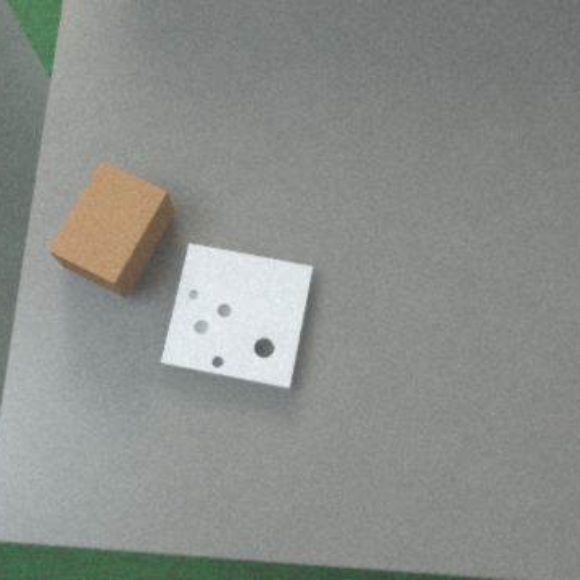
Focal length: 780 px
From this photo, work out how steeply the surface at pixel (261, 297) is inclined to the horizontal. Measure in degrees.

Roughly 0°

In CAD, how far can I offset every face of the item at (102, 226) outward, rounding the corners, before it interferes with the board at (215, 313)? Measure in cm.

Roughly 4 cm

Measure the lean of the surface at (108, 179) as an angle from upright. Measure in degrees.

Roughly 90°

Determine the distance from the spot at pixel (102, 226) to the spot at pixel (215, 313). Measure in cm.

Roughly 15 cm

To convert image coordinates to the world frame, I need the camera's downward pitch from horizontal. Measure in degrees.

Roughly 75°

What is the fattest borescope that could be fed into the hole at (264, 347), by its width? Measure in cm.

Roughly 2 cm

